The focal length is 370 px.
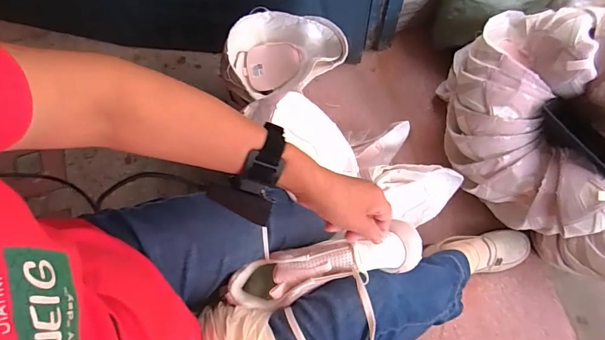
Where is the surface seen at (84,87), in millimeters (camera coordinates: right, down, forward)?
(-160, -61, 274)

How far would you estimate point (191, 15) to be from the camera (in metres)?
0.841

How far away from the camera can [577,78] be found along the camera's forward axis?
653 millimetres

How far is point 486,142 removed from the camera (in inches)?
28.76

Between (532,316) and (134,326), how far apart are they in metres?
0.829

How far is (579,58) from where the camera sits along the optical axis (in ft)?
2.072

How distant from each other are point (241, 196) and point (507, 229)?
67.8 cm

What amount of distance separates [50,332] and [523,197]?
0.782 metres

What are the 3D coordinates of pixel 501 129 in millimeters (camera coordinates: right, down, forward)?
(377, -76, 707)

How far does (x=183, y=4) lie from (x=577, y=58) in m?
0.766

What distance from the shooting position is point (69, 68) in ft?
0.875

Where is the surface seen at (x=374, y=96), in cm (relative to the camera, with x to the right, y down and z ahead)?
(19.4, -20.1, 101.2)

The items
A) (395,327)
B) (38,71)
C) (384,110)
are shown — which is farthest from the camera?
(384,110)

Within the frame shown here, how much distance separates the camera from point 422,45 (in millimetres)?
968

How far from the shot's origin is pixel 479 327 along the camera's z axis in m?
0.809

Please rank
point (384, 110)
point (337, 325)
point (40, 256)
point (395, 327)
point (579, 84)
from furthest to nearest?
point (384, 110), point (579, 84), point (395, 327), point (337, 325), point (40, 256)

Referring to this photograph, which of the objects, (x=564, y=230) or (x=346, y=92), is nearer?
(x=564, y=230)

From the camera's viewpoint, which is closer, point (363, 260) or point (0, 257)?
point (0, 257)

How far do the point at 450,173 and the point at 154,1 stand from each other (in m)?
0.721

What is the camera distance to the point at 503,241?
0.786m

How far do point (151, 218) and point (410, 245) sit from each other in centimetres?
32.9

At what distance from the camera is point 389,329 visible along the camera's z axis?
49.4cm

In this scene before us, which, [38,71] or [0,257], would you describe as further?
[38,71]
